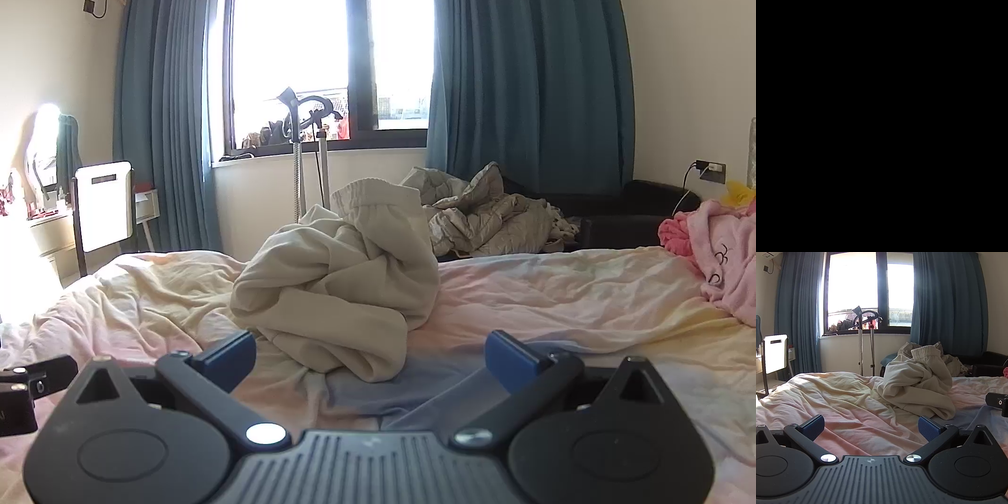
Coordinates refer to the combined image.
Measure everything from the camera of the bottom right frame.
Question: Given pixel x=883, y=276 and pixel x=772, y=341, return the one closer to the camera.
Answer: Pixel x=772, y=341

Question: Can you tell how far the white chair located at x=775, y=354 is from the camera?
Answer: 108.3 cm

Question: how far away is the bed located at x=838, y=399 from the cream sweatpants located at x=919, y=384
Answer: 27.4 cm

